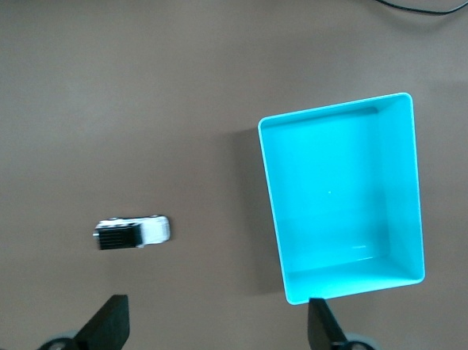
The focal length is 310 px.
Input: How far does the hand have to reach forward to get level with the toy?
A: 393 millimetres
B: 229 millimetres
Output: A
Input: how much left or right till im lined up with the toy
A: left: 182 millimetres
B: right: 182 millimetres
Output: A
